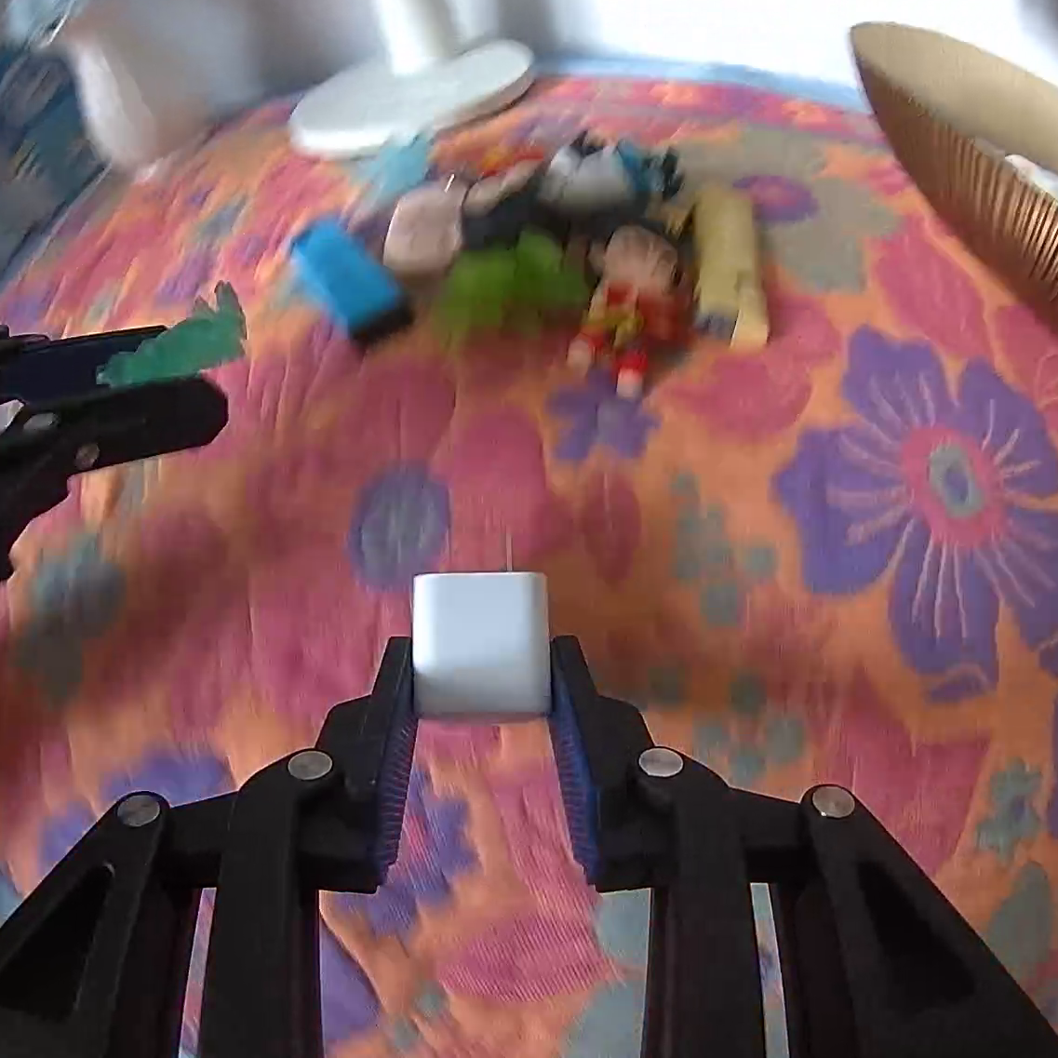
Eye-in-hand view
closer one (the white charger cube, the red-clad figurine)	The white charger cube
